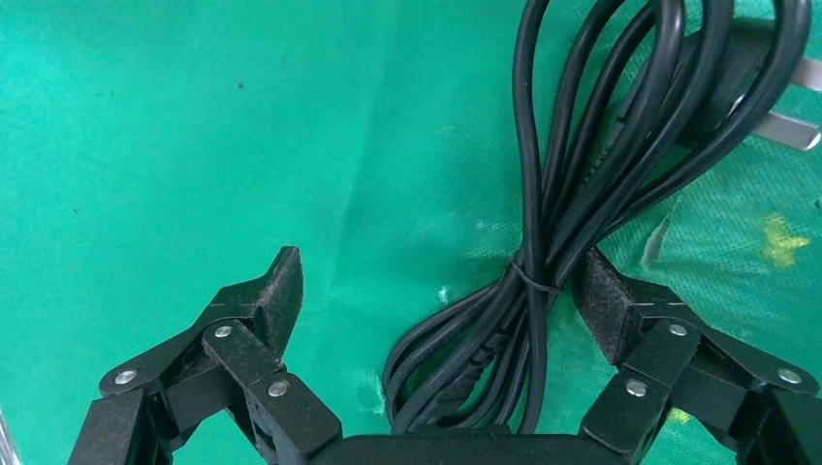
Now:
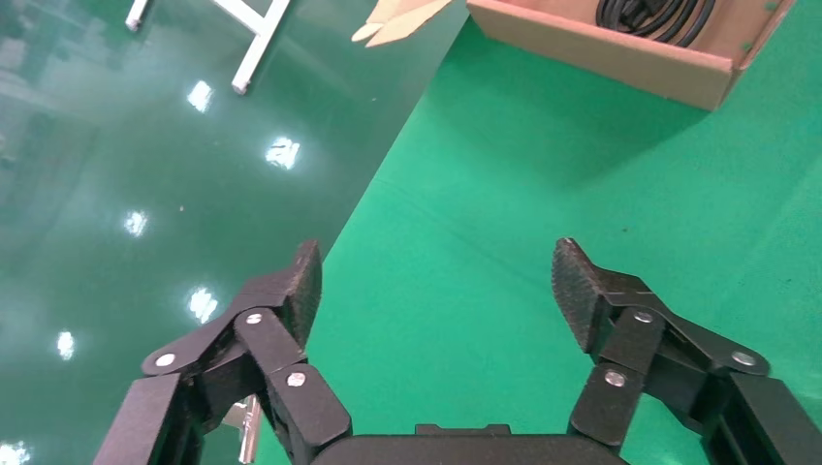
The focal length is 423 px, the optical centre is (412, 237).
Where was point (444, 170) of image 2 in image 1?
[41, 51]
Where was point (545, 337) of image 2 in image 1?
[214, 253]
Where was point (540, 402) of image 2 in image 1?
hidden
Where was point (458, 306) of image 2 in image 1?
[125, 238]
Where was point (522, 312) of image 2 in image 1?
[184, 227]
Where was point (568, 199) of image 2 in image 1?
[177, 50]
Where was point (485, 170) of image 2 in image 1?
[80, 37]
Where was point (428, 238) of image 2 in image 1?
[65, 157]
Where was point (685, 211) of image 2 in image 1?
[301, 26]
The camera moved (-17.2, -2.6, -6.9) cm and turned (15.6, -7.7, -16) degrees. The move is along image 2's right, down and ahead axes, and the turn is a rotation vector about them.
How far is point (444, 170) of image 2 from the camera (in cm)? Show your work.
Same point in image 1: (41, 51)
Lens distortion: small
With the camera's turn undone = (41, 51) rotated by (-15.6, 7.7, 16) degrees = (197, 116)
Parallax in x = 197 - 444 = -247 px
Pixels from centre = 197 - 412 = -215 px
Depth = (focal length × move right - pixels from centre × move ahead) / parallax = (423 × (-17.2) - (-215) × (-6.9)) / (-247) = (-7275.6 - 1483.5) / (-247) = -8759.1 / (-247) = 35.5 cm
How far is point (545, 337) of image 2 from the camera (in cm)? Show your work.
Same point in image 1: (214, 253)
Lens distortion: small
With the camera's turn undone = (214, 253) rotated by (-15.6, 7.7, 16) degrees = (262, 319)
Parallax in x = 262 - 545 = -283 px
Pixels from centre = 262 - 412 = -150 px
Depth = (focal length × move right - pixels from centre × move ahead) / parallax = (423 × (-17.2) - (-150) × (-6.9)) / (-283) = (-7275.6 - 1035) / (-283) = -8310.6 / (-283) = 29.4 cm
